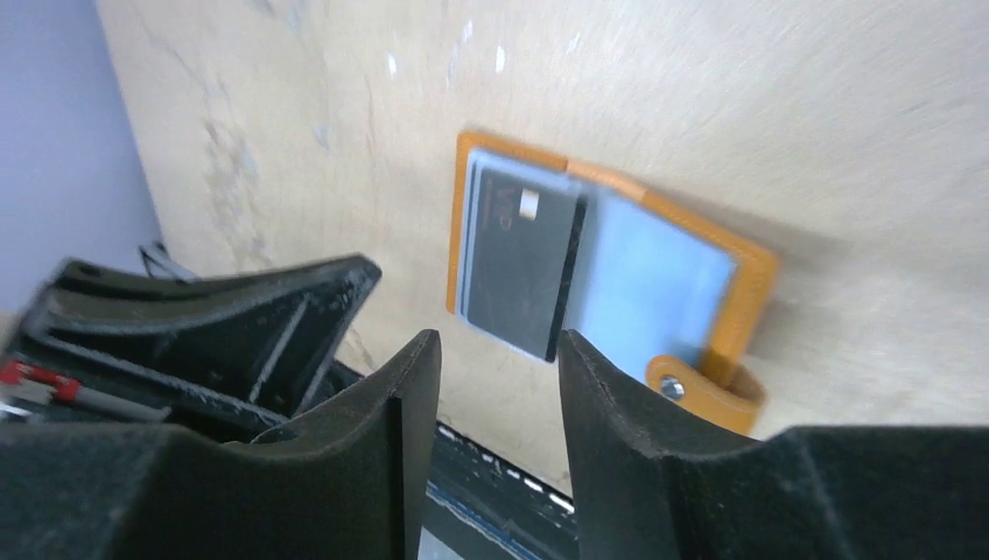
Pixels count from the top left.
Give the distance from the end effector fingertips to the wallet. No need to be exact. roughly 3 inches
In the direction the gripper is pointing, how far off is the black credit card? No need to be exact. roughly 3 inches
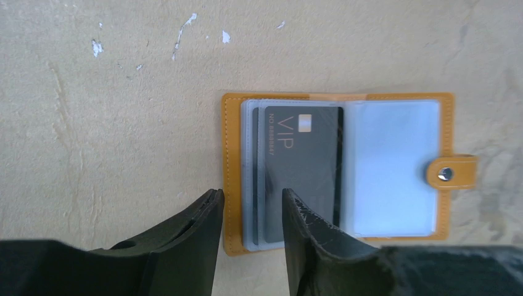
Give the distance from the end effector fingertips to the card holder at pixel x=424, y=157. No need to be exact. roughly 5 inches
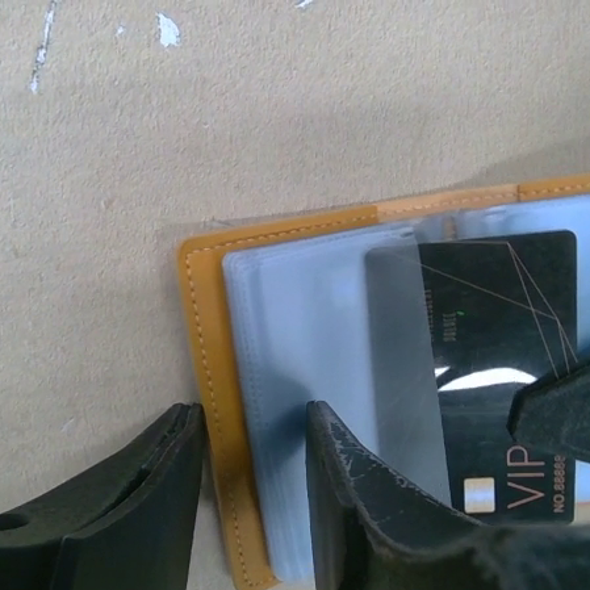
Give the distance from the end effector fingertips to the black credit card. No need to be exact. roughly 3 inches
